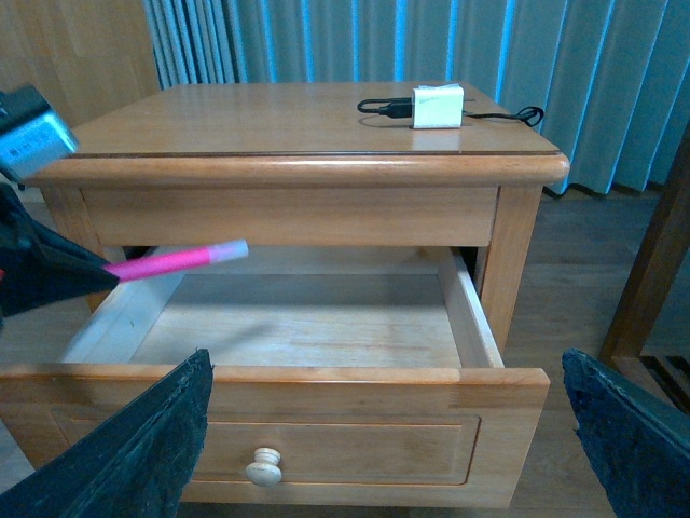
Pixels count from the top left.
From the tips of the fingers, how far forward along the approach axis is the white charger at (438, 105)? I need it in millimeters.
362 millimeters

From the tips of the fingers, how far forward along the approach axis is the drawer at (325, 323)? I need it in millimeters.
302 millimeters

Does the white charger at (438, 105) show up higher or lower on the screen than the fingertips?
higher

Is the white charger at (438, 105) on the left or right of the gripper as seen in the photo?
right

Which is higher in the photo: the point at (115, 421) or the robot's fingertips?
the robot's fingertips

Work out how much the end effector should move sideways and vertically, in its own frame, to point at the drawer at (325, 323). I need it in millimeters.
left 32 millimeters, down 224 millimeters

